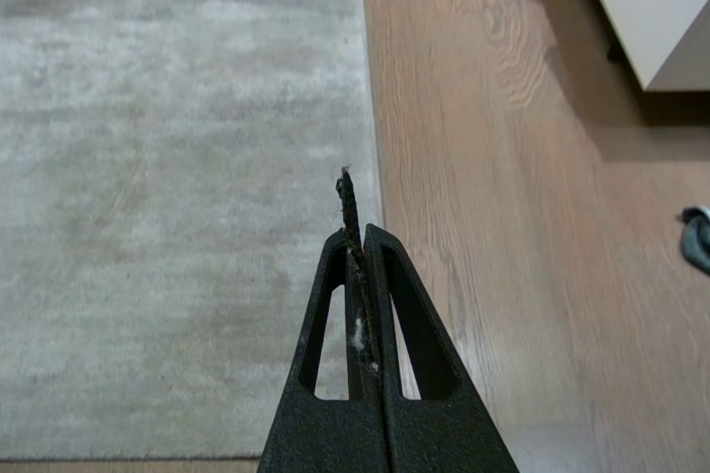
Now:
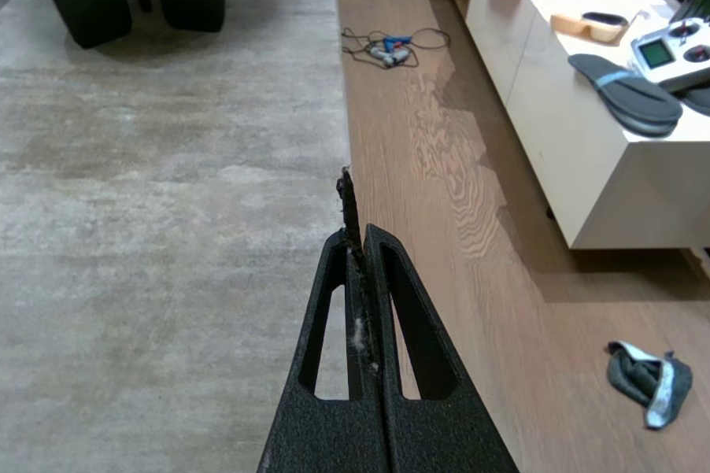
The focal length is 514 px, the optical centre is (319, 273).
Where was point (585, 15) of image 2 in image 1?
out of view
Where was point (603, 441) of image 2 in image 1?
[673, 324]
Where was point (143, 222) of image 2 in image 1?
[105, 69]
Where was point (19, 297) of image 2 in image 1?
out of view
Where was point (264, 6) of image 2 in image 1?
out of view
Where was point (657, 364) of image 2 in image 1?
out of view
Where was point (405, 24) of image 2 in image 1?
out of view
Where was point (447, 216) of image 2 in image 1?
[482, 59]
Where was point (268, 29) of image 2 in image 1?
out of view
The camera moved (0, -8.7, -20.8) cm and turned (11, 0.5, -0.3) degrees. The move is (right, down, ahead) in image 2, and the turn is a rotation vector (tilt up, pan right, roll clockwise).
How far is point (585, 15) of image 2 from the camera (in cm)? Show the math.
In image 1: out of view, so can't triangulate
Estimated depth ≈ 114.4 cm
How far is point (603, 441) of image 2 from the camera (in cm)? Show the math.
In image 1: (673, 324)
Lens distortion: small
Without the rotation = (673, 324) rotated by (-11, -0.5, 0.3) degrees = (679, 428)
Disparity in x = 679 - 603 = 76 px
Pixels from centre = 679 - 319 = 360 px
Depth = (focal length · move right - pixels from centre · move ahead) / disparity = (514 · 0 - 360 · (-20.8)) / 76 = (0 - (-7488)) / 76 = 7488 / 76 = 98.5 cm
